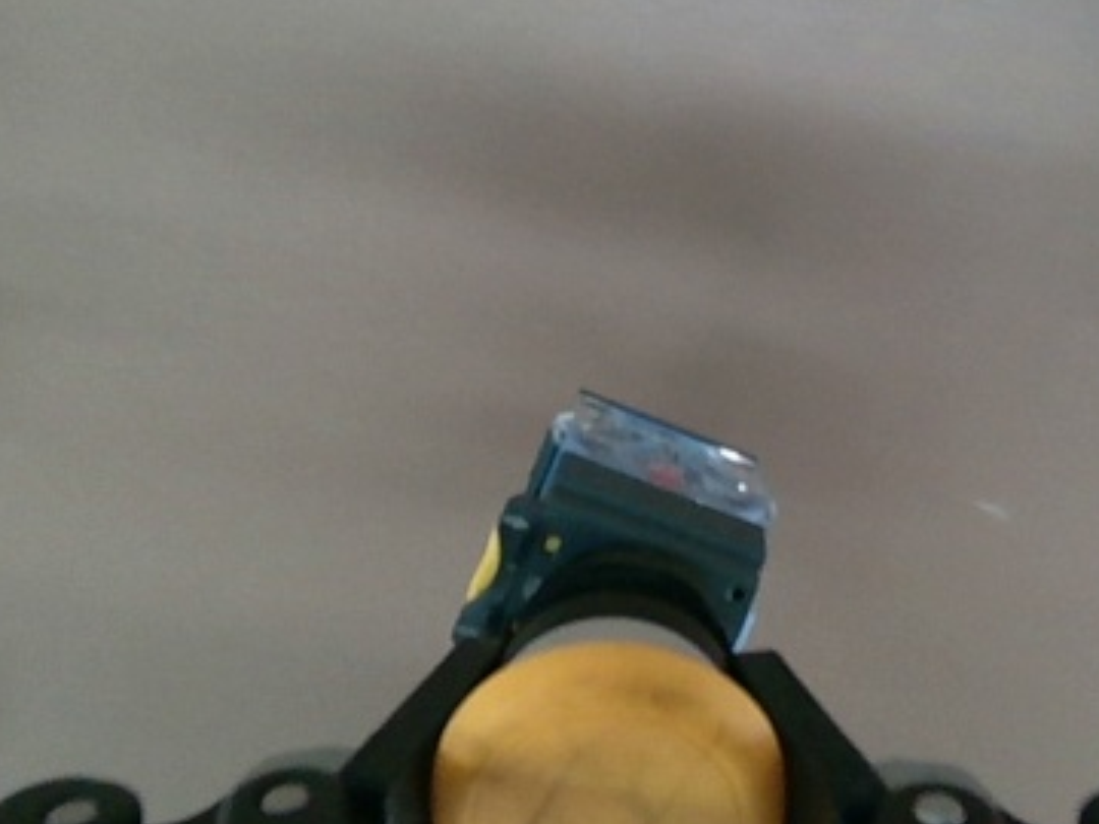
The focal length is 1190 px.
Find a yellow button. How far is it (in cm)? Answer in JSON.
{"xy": [609, 776], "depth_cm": 11.9}
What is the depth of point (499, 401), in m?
0.334
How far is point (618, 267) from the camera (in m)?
0.325
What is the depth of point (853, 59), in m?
0.310
